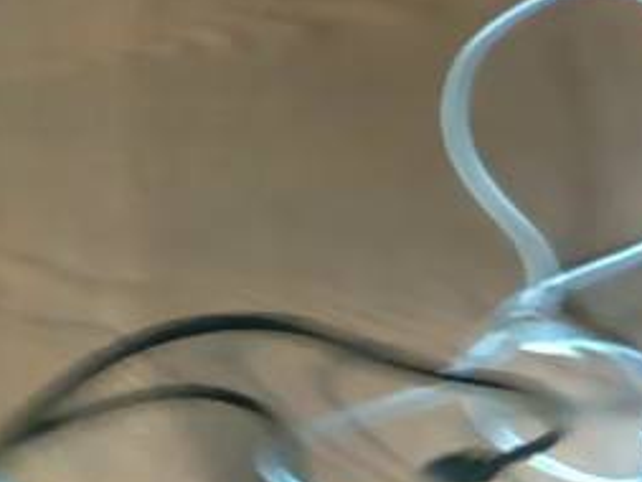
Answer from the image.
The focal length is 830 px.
Operator: how about the point at column 196, row 95, is it farther than 40 inches from the camera
Robot: Nope.
Operator: What is the distance between the camera and the point at column 597, row 364?
Robot: Approx. 15.8 inches.
Operator: Could you check which is nearer to the camera, the point at column 120, row 166 or the point at column 615, row 260?
Robot: The point at column 615, row 260.
